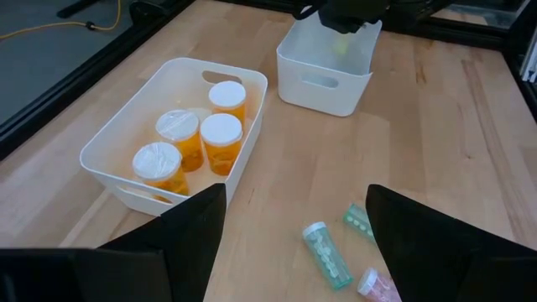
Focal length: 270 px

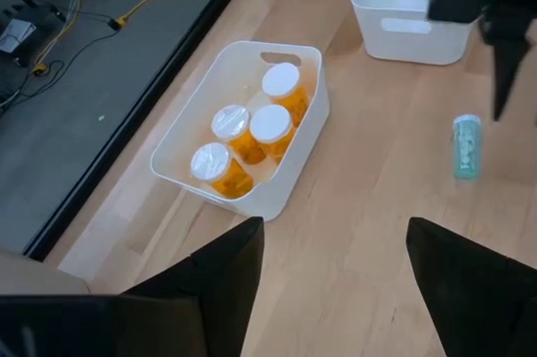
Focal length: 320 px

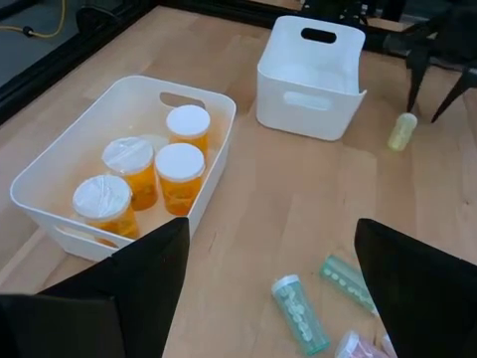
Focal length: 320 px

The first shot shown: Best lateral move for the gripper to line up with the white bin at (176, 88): left.
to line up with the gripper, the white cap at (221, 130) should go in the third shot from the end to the right.
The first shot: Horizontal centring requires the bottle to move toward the right.
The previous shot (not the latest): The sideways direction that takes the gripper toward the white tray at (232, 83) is left.
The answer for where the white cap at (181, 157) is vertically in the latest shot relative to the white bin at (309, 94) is down.
